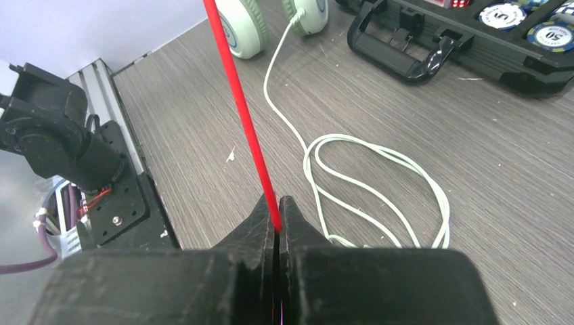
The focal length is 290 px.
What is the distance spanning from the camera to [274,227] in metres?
0.099

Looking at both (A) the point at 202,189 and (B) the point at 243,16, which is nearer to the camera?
(A) the point at 202,189

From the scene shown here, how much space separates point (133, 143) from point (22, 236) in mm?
183

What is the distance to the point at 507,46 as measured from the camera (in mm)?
277

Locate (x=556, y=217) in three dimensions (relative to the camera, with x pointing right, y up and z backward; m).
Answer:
(0.227, -0.043, -0.241)

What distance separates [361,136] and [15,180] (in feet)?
1.719

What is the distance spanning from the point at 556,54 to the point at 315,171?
244 mm

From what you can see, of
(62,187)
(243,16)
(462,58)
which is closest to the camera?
(462,58)

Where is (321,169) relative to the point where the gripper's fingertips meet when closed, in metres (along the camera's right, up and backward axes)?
(0.044, 0.014, -0.171)

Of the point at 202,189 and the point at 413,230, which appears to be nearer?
the point at 413,230

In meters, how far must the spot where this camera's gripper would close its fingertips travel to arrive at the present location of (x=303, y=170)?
0.175

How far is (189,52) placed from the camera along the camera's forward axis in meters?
0.509

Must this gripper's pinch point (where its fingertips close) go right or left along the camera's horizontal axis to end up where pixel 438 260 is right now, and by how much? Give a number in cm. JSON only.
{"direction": "right", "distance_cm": 2.1}

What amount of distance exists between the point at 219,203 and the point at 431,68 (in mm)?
280

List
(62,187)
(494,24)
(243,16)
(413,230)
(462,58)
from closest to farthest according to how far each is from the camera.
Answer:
(413,230) < (494,24) < (462,58) < (243,16) < (62,187)

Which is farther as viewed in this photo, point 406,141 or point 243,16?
point 243,16

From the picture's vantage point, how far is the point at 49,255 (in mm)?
355

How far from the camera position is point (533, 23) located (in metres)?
0.284

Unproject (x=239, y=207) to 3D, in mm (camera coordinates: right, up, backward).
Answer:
(-49, -46, -324)

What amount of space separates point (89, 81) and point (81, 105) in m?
0.292

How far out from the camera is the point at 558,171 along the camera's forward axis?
0.258 m

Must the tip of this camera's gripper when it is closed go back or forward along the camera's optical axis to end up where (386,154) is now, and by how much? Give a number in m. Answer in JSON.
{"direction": "forward", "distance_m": 0.152}

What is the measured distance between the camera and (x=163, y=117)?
0.437 meters

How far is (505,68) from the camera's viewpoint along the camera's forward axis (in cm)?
29.2

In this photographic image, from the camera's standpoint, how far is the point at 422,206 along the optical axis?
0.895 feet

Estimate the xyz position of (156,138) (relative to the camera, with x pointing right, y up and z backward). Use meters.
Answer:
(-0.182, 0.040, -0.418)
